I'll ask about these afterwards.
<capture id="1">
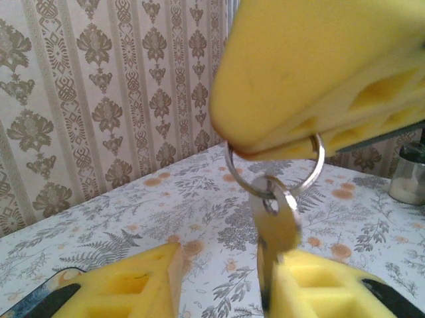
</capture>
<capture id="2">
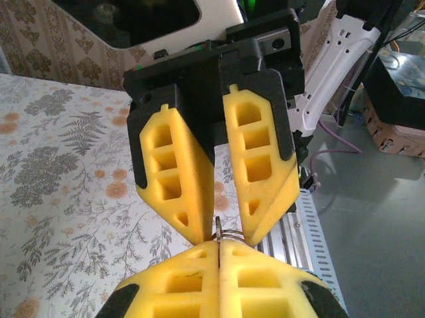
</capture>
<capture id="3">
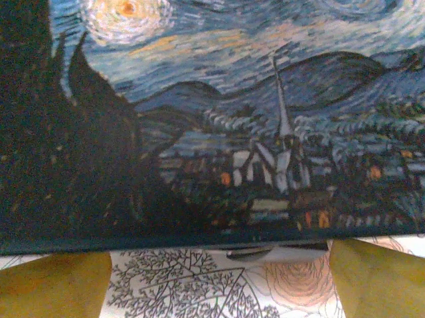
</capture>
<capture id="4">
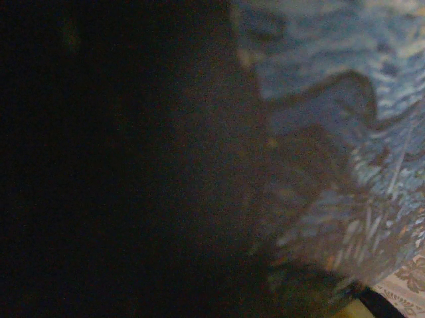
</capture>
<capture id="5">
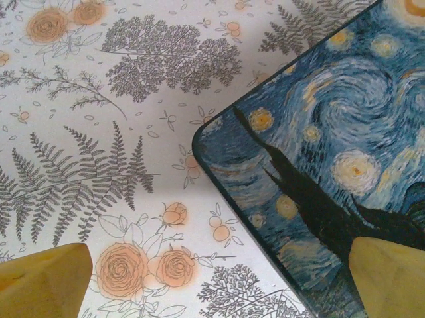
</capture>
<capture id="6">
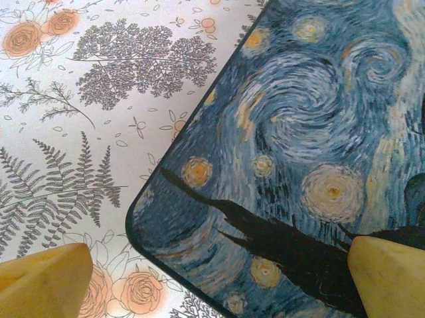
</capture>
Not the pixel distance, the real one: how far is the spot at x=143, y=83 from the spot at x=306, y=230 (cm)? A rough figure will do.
Taking depth into account, the spot at x=143, y=83 and the spot at x=306, y=230 are 17 cm apart.
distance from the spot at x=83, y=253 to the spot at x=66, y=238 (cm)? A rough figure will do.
Going straight from the spot at x=83, y=253 to the spot at x=66, y=238 covers 11 cm.
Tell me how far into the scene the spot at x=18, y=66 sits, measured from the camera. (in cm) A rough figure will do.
In this image, the depth of the spot at x=18, y=66 is roughly 24 cm.
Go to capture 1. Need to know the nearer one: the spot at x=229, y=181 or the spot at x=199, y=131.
Checking the spot at x=229, y=181 against the spot at x=199, y=131, the one with less depth is the spot at x=229, y=181.
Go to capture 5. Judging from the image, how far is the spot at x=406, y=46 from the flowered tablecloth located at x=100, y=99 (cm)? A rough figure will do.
The estimated distance from the flowered tablecloth located at x=100, y=99 to the spot at x=406, y=46 is 23 cm.
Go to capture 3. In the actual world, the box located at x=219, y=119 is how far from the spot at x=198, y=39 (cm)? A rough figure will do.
The 3D distance between the box located at x=219, y=119 and the spot at x=198, y=39 comes to 2 cm.
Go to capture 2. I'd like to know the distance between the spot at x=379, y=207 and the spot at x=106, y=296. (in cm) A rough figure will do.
distance from the spot at x=379, y=207 to the spot at x=106, y=296 is roughly 58 cm
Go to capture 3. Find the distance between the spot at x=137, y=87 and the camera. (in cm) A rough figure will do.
From the lens, the spot at x=137, y=87 is about 6 cm away.
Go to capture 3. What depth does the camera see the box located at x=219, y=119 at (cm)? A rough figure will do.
Relative to the camera, the box located at x=219, y=119 sits at a depth of 6 cm.
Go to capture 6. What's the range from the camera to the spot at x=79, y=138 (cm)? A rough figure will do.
The camera sees the spot at x=79, y=138 at a depth of 21 cm.
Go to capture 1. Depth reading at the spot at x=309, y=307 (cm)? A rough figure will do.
The distance between the lens and the spot at x=309, y=307 is 5 cm.
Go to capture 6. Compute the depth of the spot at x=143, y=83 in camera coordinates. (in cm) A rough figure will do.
Measured from the camera, the spot at x=143, y=83 is 21 cm away.
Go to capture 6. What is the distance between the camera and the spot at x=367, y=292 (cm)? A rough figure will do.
The spot at x=367, y=292 sits 8 cm from the camera.
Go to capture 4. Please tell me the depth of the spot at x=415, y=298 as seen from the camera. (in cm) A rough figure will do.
Measured from the camera, the spot at x=415, y=298 is 49 cm away.
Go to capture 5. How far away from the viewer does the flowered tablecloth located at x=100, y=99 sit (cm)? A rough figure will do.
Seen from the camera, the flowered tablecloth located at x=100, y=99 lies at a depth of 23 cm.
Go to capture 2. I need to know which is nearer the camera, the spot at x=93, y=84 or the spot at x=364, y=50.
In the depth comparison of the spot at x=93, y=84 and the spot at x=364, y=50, the closer one is the spot at x=364, y=50.
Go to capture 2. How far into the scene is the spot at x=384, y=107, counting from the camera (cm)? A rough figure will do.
The z-distance from the camera to the spot at x=384, y=107 is 66 cm.
